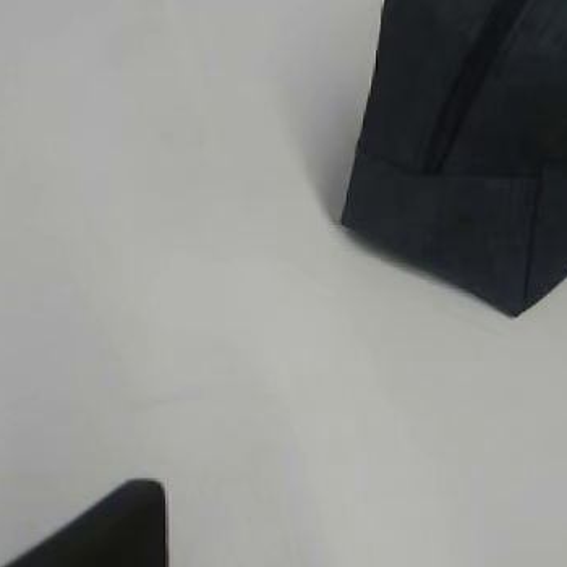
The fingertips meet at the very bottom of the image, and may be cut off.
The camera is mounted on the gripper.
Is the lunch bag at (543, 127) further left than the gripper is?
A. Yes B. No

B. No

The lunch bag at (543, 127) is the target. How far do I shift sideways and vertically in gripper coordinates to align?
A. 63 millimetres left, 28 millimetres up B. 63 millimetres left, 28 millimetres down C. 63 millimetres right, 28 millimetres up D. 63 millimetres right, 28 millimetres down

C. 63 millimetres right, 28 millimetres up

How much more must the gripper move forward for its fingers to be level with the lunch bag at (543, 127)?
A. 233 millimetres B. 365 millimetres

A. 233 millimetres

